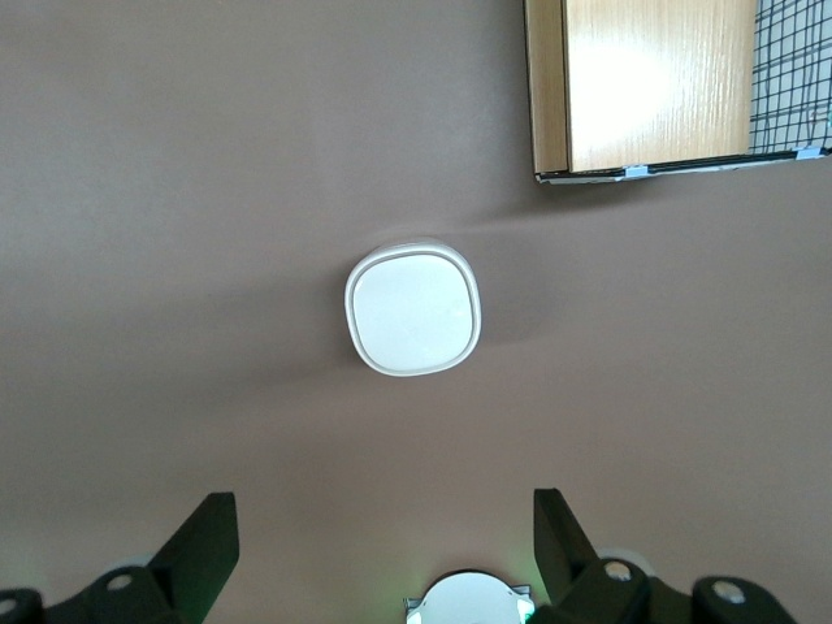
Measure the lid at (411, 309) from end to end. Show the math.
True size: about 13.2 cm
Opposite edges: (349, 321), (478, 297)
Size in pixels = sqrt((478 - 349)^2 + (321 - 297)^2) = 131 px
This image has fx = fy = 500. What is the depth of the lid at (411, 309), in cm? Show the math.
Depth = focal length * true size / size in pixels = 500 * 13.2 / 131 = 50.4 cm
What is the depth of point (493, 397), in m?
0.67
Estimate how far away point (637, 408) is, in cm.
67.4
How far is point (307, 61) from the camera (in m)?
0.57
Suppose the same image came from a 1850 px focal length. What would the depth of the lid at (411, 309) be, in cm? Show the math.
Depth = focal length * true size / size in pixels = 1850 * 13.2 / 131 = 186.4 cm
